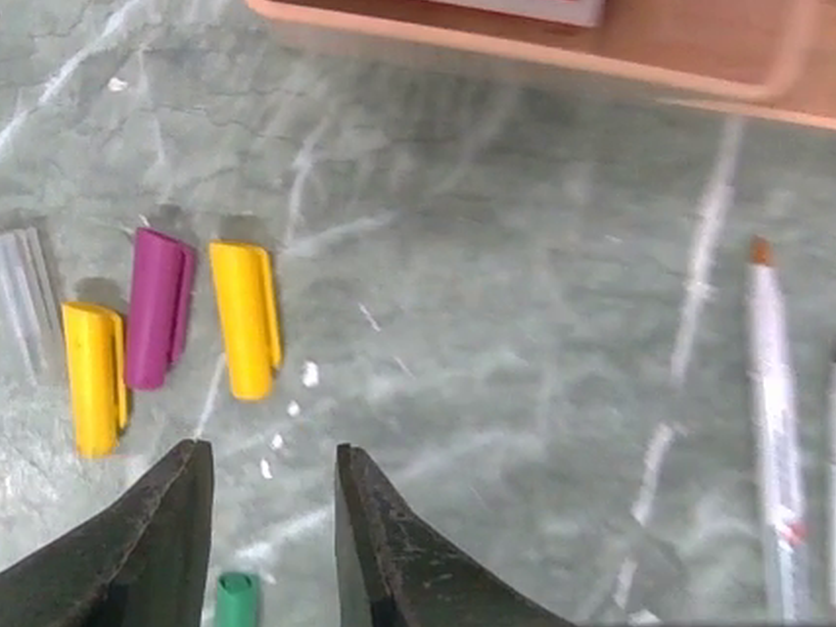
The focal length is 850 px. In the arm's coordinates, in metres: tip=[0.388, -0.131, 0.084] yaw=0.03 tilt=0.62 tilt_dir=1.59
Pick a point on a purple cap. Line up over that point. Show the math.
Purple cap: pixel (163, 259)
Where the gripper would land: (285, 346)
Error right in the image ≈ -0.030 m
Error up in the image ≈ 0.024 m
Image right, in the arm's axes = (cos(yaw), sin(yaw)) = (cos(0.03), sin(0.03)) = (1.000, 0.030)
Image up, in the arm's axes = (-sin(yaw), cos(yaw)) = (-0.030, 1.000)
Move = error right * image right + error up * image up = -0.030 * (1.000, 0.030) + 0.024 * (-0.030, 1.000) = (-0.031, 0.023) m
Target = tip + move = (0.388, -0.131) + (-0.031, 0.023) = (0.357, -0.108) m
Length of the move = sqrt((-0.031)^2 + 0.023^2) = 0.039 m
Lined up already (within 0.02 m)? 0.039 >= 0.02, so no
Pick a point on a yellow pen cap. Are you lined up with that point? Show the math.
Yellow pen cap: pixel (239, 263)
Where the gripper would land: (285, 346)
Error right in the image ≈ -0.011 m
Error up in the image ≈ 0.022 m
Image right, in the arm's axes = (cos(yaw), sin(yaw)) = (cos(0.03), sin(0.03)) = (1.000, 0.030)
Image up, in the arm's axes = (-sin(yaw), cos(yaw)) = (-0.030, 1.000)
Move = error right * image right + error up * image up = -0.011 * (1.000, 0.030) + 0.022 * (-0.030, 1.000) = (-0.012, 0.022) m
Target = tip + move = (0.388, -0.131) + (-0.012, 0.022) = (0.376, -0.109) m
Length of the move = sqrt((-0.012)^2 + 0.022^2) = 0.025 m
Lined up (within 0.02 m)? 0.025 >= 0.02, so no
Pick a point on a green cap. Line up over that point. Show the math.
Green cap: pixel (239, 586)
Where the gripper would land: (285, 346)
Error right in the image ≈ -0.013 m
Error up in the image ≈ -0.072 m
Image right, in the arm's axes = (cos(yaw), sin(yaw)) = (cos(0.03), sin(0.03)) = (1.000, 0.030)
Image up, in the arm's axes = (-sin(yaw), cos(yaw)) = (-0.030, 1.000)
Move = error right * image right + error up * image up = -0.013 * (1.000, 0.030) + (-0.072) * (-0.030, 1.000) = (-0.011, -0.072) m
Target = tip + move = (0.388, -0.131) + (-0.011, -0.072) = (0.377, -0.203) m
Length of the move = sqrt((-0.011)^2 + (-0.072)^2) = 0.073 m
Lined up already (within 0.02 m)? 0.073 >= 0.02, so no
